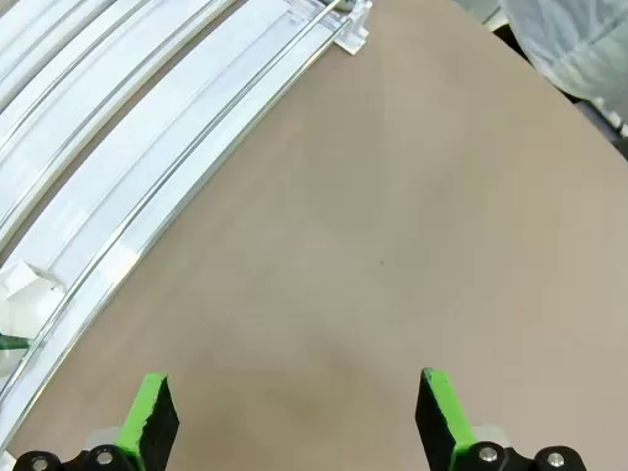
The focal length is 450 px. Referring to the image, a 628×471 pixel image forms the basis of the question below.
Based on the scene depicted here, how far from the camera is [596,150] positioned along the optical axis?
32.8 cm

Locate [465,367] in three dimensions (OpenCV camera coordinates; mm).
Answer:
(96, 84, 267)

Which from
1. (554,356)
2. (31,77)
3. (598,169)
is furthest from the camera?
(598,169)

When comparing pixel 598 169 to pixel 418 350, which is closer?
pixel 418 350

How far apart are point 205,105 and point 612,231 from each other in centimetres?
32.6

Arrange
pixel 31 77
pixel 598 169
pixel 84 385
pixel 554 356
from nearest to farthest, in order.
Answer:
1. pixel 84 385
2. pixel 31 77
3. pixel 554 356
4. pixel 598 169

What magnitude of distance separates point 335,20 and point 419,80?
73 mm

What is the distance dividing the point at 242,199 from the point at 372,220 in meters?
0.08

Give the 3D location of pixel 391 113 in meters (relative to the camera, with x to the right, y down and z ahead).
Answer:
(0.052, -0.083, 0.294)

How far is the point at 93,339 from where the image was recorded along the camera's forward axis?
0.751ft

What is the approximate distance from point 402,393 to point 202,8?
0.29 m

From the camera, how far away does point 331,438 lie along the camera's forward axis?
0.799ft

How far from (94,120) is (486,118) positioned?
0.27 m

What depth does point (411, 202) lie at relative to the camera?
28.2 centimetres

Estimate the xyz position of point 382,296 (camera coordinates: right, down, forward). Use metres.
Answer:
(0.041, 0.036, 0.266)

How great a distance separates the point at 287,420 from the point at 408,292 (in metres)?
0.10

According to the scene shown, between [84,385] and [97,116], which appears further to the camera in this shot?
[97,116]

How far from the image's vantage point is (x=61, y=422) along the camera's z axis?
0.21 meters

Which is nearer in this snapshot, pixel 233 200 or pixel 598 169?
pixel 233 200

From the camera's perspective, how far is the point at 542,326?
284mm

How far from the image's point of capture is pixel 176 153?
254mm

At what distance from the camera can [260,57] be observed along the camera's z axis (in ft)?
0.91

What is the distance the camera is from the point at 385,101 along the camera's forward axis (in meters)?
0.29
